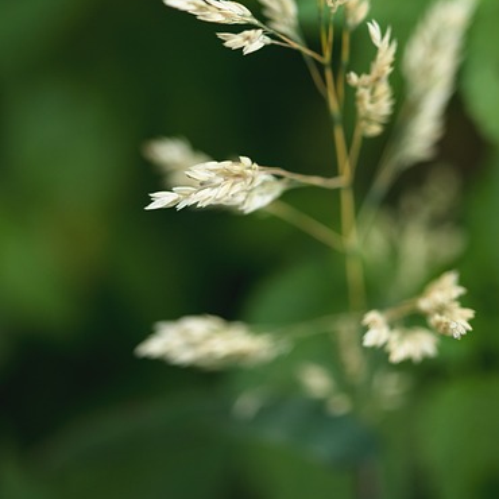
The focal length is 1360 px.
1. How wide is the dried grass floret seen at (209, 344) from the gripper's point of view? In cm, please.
0.7 cm
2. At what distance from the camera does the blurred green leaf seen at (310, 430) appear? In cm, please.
18.8 cm
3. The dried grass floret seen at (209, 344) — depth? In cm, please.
17.0 cm
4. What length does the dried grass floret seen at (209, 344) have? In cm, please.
1.8 cm
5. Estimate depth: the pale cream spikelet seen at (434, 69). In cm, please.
17.8 cm
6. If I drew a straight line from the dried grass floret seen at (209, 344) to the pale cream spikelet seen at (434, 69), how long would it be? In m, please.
0.046 m
